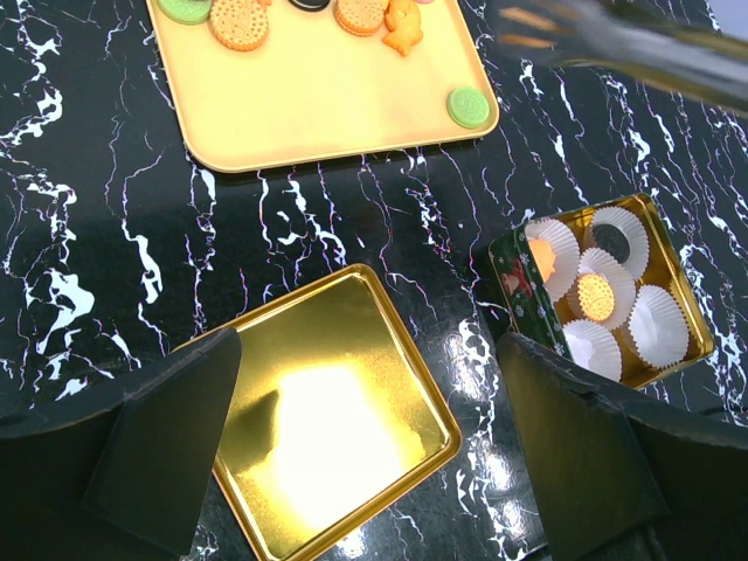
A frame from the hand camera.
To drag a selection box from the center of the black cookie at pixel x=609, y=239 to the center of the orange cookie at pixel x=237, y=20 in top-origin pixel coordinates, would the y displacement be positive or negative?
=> negative
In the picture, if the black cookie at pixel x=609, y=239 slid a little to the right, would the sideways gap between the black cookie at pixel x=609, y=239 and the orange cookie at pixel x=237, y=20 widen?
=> yes
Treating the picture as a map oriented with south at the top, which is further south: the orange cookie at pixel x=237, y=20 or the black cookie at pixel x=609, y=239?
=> the orange cookie
